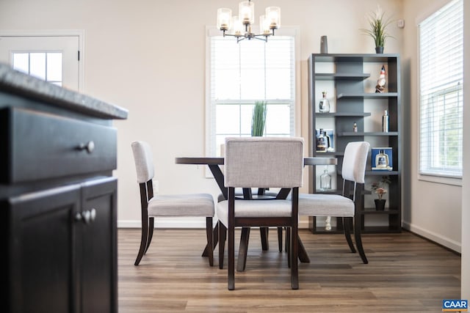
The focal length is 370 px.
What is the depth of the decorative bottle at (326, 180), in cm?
412.1
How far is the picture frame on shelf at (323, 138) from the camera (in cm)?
405.5
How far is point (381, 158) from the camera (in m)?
4.039
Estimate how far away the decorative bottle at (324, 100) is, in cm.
406.2
